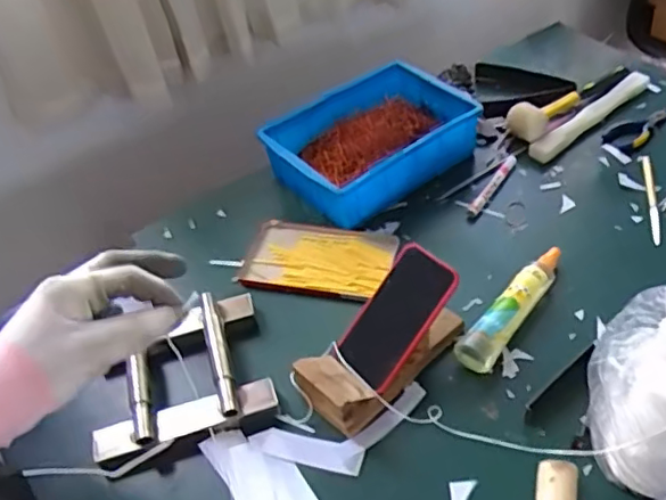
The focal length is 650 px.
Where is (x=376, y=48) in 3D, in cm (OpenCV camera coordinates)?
(9.6, -41.7, 139.5)

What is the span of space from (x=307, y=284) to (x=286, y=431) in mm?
209

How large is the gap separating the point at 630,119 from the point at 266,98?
70.6 centimetres

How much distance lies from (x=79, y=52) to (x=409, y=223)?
593 millimetres

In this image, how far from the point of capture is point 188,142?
122.8 centimetres

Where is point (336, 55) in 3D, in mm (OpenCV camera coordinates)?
(14, -395, 1380)

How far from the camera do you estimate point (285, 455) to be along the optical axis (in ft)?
2.29

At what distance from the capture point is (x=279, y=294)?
85.7cm

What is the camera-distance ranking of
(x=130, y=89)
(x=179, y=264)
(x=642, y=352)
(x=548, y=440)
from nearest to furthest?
(x=179, y=264)
(x=642, y=352)
(x=548, y=440)
(x=130, y=89)

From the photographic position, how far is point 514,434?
0.68 m

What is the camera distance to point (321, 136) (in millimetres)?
997

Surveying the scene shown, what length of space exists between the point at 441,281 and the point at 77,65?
29.17 inches

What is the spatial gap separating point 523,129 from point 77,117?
753 millimetres

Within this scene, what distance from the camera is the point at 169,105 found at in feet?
3.97

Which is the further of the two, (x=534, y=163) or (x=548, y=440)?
(x=534, y=163)

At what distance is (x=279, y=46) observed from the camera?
132.7 cm

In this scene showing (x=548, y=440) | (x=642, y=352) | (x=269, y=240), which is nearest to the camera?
(x=642, y=352)

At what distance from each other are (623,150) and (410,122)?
336 millimetres

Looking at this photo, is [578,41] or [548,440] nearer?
[548,440]

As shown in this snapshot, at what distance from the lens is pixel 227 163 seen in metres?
1.27

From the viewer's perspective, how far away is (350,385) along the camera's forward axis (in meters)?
0.70

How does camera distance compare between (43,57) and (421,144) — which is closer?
(421,144)

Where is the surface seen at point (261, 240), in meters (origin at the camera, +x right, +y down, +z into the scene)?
(-0.095, -0.011, 0.922)
